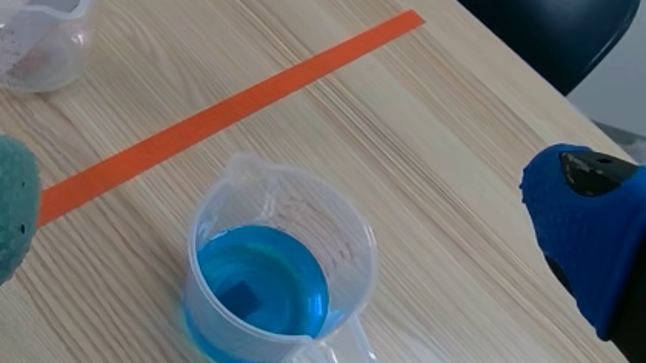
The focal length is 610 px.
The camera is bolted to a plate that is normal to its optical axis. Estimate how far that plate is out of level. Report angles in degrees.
about 38°
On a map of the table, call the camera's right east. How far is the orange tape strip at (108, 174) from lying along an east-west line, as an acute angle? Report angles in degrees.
about 45°
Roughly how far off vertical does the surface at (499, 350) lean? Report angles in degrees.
about 90°
